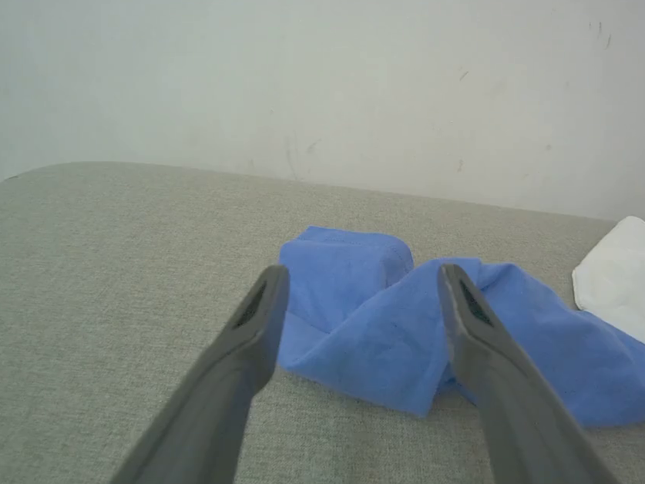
<question>Estimate the distance between the camera and the pale wall at pixel (380, 68). A rough figure will do. (Use "absent" if it's out of view.)</question>
<answer>0.50 metres</answer>
<question>So how far away from us is the spot at pixel (414, 136) in this picture? A rough figure will do.</question>
<answer>0.55 metres</answer>
